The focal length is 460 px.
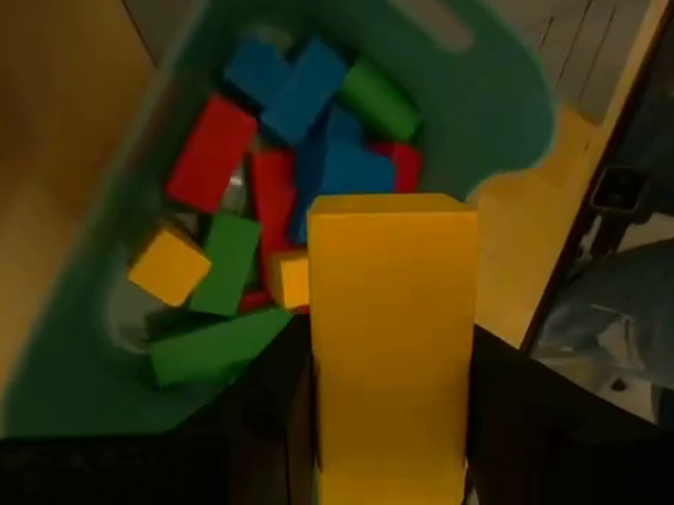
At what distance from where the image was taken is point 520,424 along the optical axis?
0.209ft

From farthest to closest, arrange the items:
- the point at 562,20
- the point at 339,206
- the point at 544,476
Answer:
the point at 562,20, the point at 339,206, the point at 544,476

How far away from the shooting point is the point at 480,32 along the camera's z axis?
8.79 inches

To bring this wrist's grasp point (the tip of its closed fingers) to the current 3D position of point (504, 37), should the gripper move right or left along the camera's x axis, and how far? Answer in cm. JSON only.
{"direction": "right", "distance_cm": 6.9}

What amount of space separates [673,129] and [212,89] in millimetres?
436

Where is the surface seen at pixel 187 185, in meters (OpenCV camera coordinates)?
(-0.080, -0.036, 0.244)

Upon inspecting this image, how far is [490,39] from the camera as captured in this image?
225 mm

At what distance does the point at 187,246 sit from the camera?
0.677 feet

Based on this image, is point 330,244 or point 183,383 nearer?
point 330,244

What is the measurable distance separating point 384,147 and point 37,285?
22.0cm

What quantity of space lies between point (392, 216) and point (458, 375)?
0.104 ft

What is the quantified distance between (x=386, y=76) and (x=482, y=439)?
0.25 metres

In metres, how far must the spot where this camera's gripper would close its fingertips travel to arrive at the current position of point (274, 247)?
0.17

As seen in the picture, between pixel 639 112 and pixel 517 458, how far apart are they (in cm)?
49.4

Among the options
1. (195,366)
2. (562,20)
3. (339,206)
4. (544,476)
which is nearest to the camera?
(544,476)

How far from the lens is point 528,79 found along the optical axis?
0.23 metres

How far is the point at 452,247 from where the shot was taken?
0.08 metres

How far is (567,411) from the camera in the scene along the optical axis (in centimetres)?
6.1

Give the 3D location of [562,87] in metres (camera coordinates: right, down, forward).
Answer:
(0.199, -0.146, 0.396)

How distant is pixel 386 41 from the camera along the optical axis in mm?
262

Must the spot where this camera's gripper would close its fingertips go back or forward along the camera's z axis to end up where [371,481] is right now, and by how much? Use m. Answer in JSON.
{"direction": "back", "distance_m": 0.024}

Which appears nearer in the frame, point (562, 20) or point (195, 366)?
point (195, 366)

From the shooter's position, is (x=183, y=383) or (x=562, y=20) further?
(x=562, y=20)

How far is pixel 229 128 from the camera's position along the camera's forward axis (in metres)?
0.25

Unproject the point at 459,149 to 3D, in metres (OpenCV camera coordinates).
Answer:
(0.076, -0.064, 0.280)

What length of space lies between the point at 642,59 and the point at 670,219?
0.513ft

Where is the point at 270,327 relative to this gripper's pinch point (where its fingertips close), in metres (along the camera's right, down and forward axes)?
(-0.050, 0.022, 0.148)
